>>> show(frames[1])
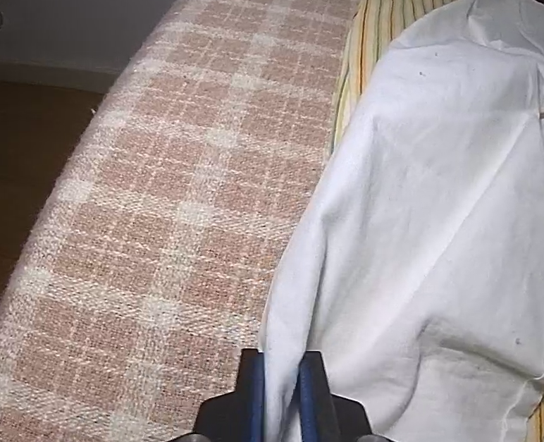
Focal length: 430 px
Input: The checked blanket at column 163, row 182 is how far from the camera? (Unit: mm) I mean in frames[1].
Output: ~165 millimeters.
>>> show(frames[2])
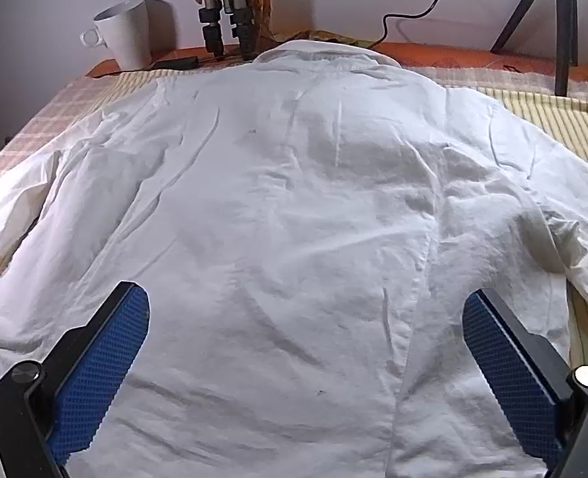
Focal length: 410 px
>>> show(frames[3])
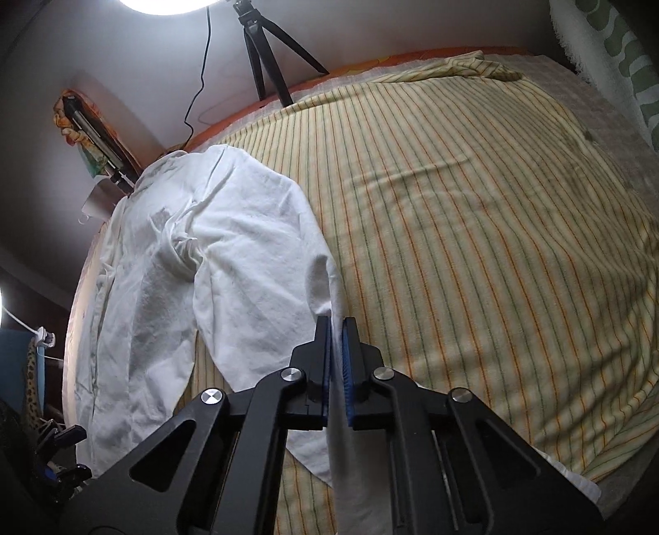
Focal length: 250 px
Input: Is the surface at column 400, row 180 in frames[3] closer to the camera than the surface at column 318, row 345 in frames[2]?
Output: Yes.
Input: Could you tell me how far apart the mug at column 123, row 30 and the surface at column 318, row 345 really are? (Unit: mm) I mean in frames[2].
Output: ~517 millimeters.
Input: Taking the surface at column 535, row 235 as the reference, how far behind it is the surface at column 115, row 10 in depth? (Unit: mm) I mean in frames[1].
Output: ~426 millimeters.
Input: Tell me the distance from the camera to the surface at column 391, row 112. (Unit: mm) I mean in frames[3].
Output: ~216 millimeters.
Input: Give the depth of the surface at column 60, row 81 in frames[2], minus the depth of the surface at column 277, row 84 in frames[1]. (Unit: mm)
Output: 491 millimeters.
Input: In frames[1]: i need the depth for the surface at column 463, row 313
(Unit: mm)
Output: ~124 millimeters.
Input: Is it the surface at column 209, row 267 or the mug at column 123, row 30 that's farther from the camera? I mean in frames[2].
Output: The mug at column 123, row 30.
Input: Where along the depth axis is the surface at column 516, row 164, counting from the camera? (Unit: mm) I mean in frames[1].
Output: ~153 millimeters.
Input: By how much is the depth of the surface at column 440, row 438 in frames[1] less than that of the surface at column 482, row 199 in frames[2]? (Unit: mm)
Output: 143 millimeters.
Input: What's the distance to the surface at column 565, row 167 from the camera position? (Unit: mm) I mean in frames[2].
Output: ~288 millimeters.
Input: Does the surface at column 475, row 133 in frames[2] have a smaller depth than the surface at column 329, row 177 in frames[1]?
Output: No.
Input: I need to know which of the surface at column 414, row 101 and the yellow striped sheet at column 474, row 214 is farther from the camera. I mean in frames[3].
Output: The surface at column 414, row 101.
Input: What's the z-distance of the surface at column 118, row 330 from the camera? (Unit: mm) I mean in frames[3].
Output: ~203 millimeters.
